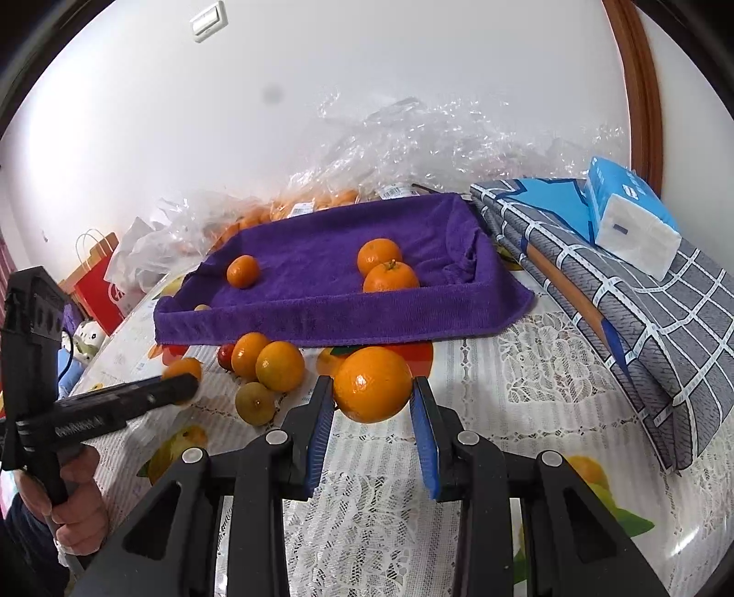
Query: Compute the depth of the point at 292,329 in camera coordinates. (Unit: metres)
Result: Roughly 0.210m
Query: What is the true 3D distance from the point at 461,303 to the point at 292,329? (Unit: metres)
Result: Roughly 0.124m
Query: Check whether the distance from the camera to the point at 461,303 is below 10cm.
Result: No
